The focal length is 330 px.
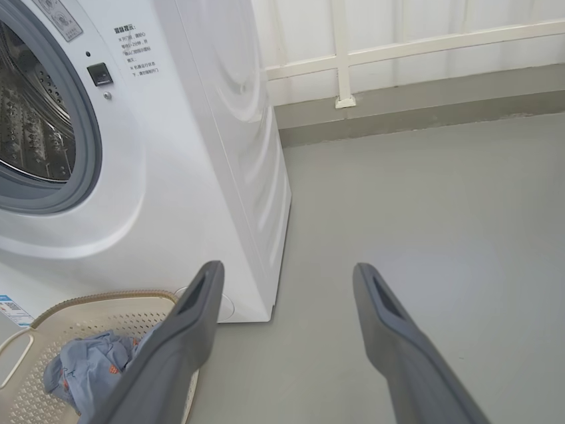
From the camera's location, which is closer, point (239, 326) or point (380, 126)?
point (239, 326)

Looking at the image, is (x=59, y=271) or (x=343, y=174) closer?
(x=59, y=271)

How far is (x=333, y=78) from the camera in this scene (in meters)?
1.139

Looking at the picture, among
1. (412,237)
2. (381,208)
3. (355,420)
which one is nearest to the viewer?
(355,420)

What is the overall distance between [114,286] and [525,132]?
1101 mm

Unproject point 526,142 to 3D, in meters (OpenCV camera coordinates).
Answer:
(0.661, -0.189, 0.888)

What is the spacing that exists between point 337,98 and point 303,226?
1.828ft

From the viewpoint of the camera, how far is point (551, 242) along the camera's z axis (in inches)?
23.63

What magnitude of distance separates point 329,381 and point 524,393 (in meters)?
0.254

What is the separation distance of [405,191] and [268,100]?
403 mm

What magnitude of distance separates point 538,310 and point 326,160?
0.663 metres

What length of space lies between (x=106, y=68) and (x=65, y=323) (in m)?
0.444

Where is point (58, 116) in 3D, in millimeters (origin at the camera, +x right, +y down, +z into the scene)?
(-433, -185, 622)

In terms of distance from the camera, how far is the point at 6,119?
0.557m

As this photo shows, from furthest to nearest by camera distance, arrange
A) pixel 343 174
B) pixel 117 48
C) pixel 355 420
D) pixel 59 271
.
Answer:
pixel 343 174 → pixel 59 271 → pixel 355 420 → pixel 117 48

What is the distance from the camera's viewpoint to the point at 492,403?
416 millimetres

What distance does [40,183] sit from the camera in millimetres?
503

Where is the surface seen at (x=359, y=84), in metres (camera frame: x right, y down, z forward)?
(0.280, -0.461, 1.204)

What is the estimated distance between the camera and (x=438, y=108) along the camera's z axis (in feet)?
3.340

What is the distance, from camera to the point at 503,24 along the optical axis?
97.3 cm

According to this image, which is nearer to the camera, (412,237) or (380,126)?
(412,237)

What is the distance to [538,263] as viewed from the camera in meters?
0.571

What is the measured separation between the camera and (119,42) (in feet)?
1.008
